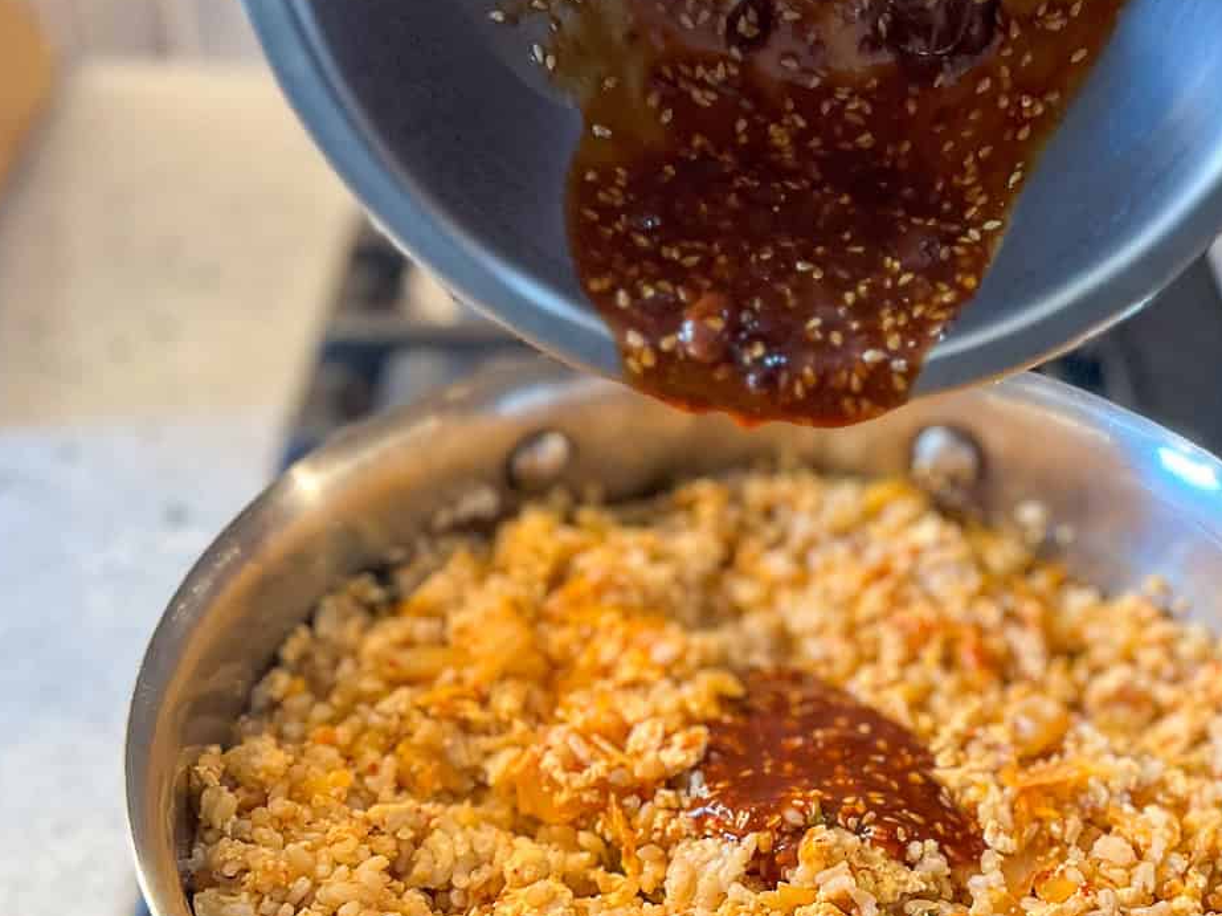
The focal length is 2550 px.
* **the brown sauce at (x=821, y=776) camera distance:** 53.0 cm
